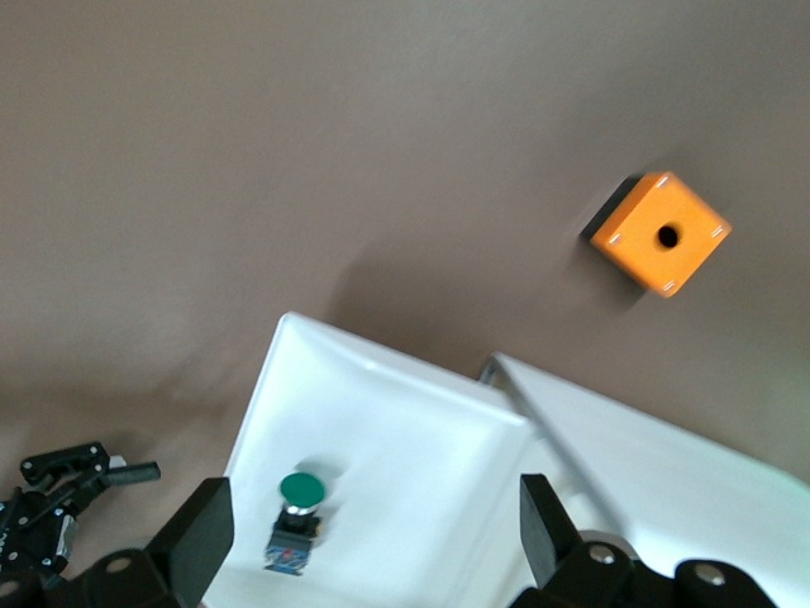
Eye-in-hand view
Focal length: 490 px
Suppose the cube at pixel (661, 232) gets towed away from the button at pixel (298, 507). Which side of the cube at pixel (661, 232) is at the front, right or left?
(A) right
(B) left
A
If I crop a thin strip at a time from the left side, which of the button at pixel (298, 507) or the cube at pixel (661, 232) stays in the picture longer?
(A) the cube
(B) the button
A
Suppose a haze effect is added that grows stronger toward the top of the picture; which of the button at pixel (298, 507) or the cube at pixel (661, 232) looks hazier?
(A) the button
(B) the cube
B
